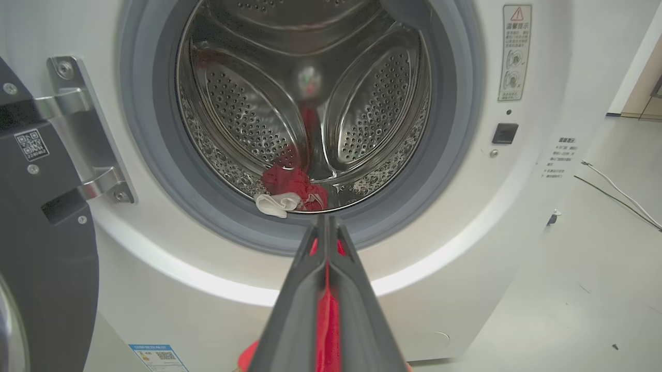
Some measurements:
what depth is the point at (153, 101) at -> About 19.3cm.
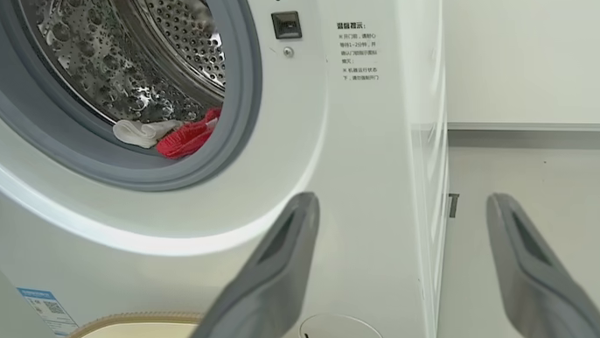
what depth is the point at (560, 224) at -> About 67.5cm.
